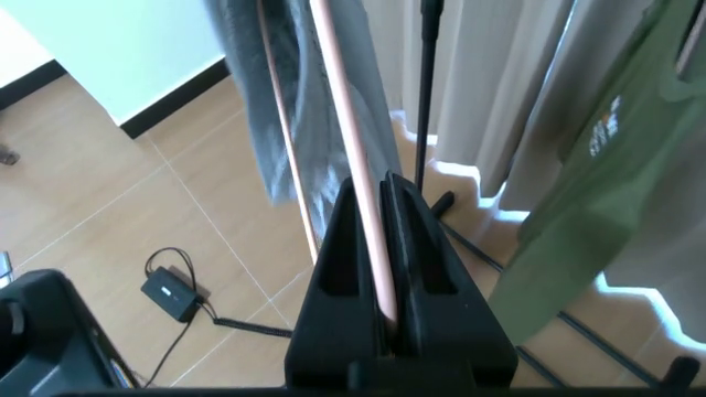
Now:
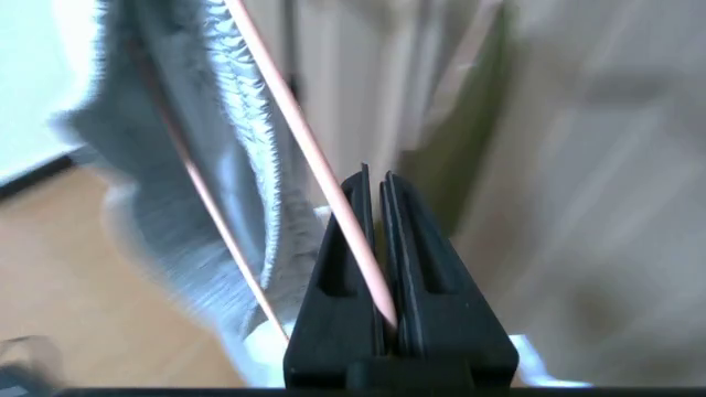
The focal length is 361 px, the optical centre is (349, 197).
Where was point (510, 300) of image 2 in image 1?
[653, 248]
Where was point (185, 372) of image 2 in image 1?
[298, 290]
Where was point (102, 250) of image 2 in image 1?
[218, 178]
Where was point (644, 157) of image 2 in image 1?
out of view
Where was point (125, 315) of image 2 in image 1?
[243, 237]
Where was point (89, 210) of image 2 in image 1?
[205, 140]
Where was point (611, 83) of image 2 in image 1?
out of view
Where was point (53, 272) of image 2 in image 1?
[182, 196]
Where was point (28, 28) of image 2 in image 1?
out of view
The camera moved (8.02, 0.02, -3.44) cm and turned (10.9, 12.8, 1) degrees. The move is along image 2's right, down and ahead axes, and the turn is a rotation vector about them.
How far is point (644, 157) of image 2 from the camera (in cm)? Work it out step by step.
Match in image 1: out of view, so can't triangulate
Estimated depth ≈ 51.3 cm
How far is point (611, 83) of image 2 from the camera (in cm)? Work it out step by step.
Match in image 1: out of view, so can't triangulate
Estimated depth ≈ 47.1 cm
